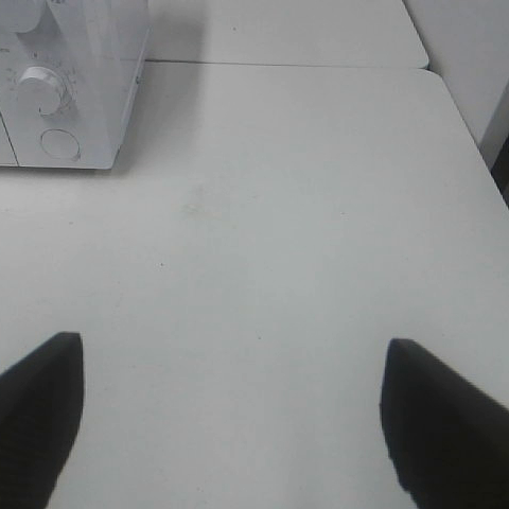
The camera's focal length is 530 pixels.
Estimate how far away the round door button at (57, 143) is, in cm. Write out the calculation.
Physical size ≈ 3.4 cm
Endpoints: (41, 141), (79, 147)
Size in pixels = √((79 - 41)² + (147 - 141)²) = 38 px
Distance = focal length × physical size / size in pixels = 530 × 3.4 / 38 = 47.4 cm
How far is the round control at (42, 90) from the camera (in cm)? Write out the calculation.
Physical size ≈ 4.0 cm
Endpoints: (42, 67), (42, 115)
Size in pixels = 115 - 67 = 48 px
Distance = focal length × physical size / size in pixels = 530 × 4.0 / 48 = 44.2 cm
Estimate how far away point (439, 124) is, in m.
0.609
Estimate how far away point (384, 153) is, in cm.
57.0
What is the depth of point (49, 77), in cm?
44.1
